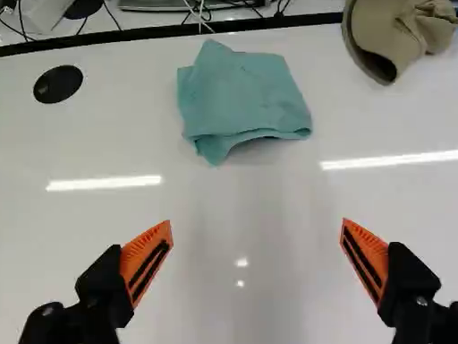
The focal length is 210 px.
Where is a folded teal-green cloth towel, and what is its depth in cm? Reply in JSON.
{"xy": [239, 98], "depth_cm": 31.4}
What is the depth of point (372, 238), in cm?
14.3
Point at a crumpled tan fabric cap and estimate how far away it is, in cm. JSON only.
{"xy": [392, 19], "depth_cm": 40.9}
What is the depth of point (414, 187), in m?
0.308
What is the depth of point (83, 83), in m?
0.381
